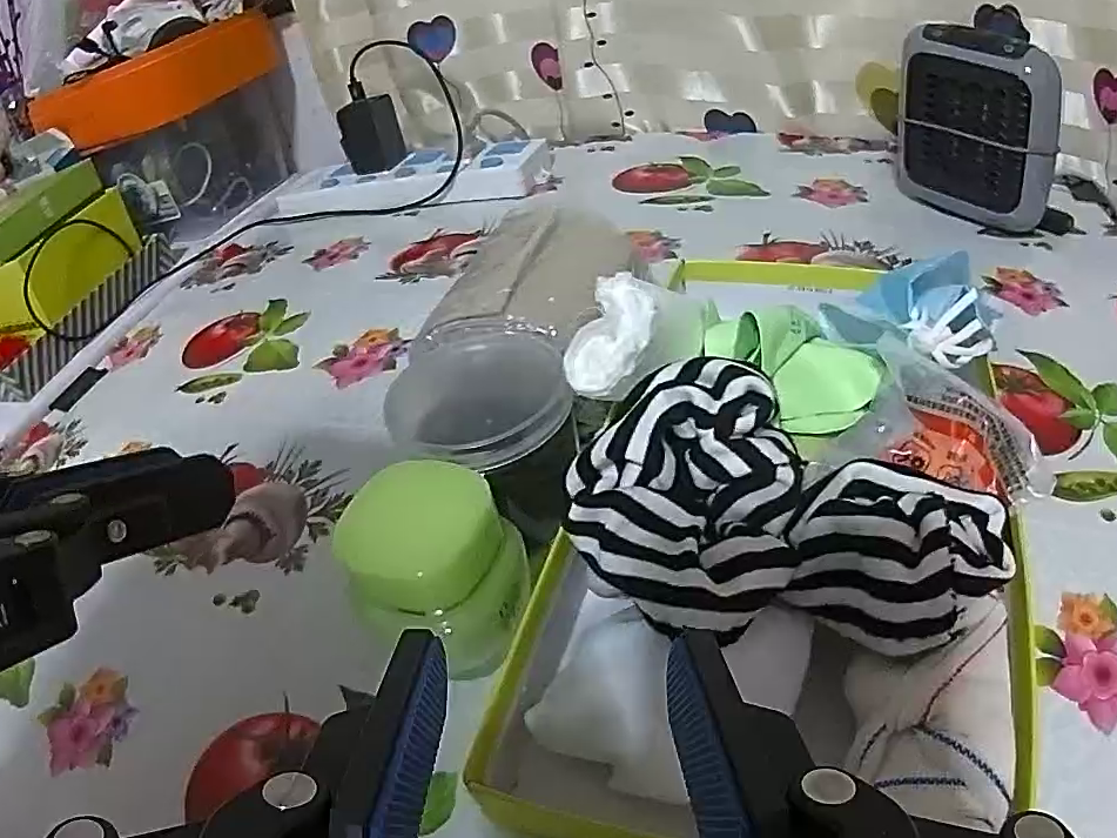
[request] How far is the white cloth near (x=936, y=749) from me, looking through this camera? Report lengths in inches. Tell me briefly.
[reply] Close to 5.7 inches.
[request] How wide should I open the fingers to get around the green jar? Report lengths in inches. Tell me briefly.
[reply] About 2.5 inches.
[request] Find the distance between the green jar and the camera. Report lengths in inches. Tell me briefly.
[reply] 8.2 inches from the camera.
